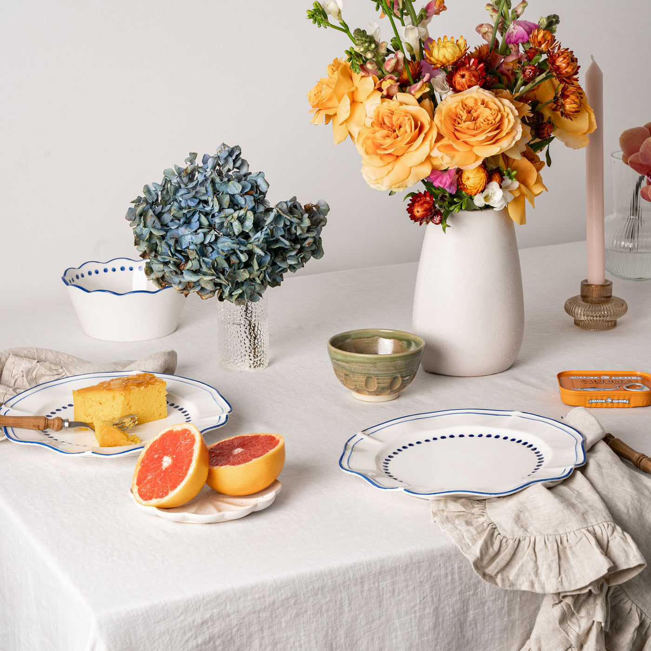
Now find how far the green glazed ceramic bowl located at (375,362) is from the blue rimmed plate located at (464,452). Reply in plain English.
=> Somewhere around 0.6 feet.
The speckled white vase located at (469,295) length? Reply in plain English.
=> It comes to about 0.7 feet.
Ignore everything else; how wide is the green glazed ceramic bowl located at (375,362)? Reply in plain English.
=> Probably around 0.3 feet.
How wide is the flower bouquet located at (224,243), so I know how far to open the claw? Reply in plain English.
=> It measures about 0.9 feet.
